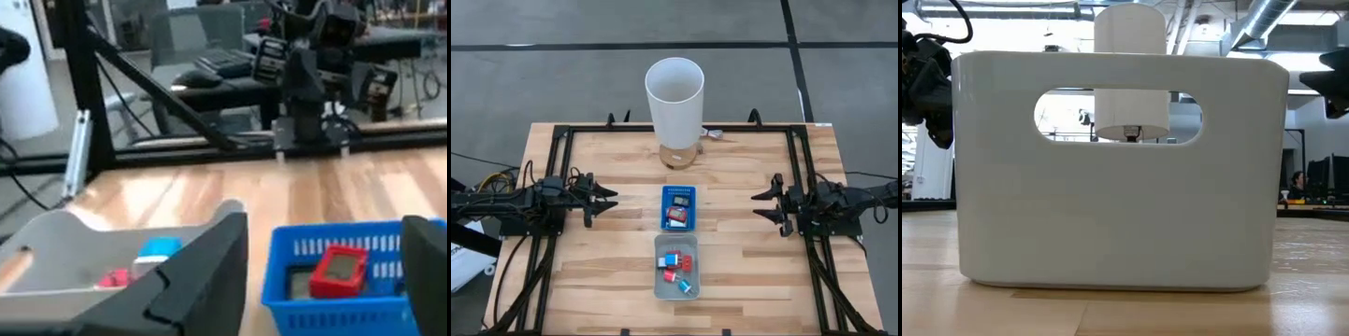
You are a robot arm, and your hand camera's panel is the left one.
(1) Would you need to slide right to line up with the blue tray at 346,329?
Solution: Yes
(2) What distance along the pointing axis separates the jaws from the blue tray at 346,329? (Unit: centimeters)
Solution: About 15.6 cm
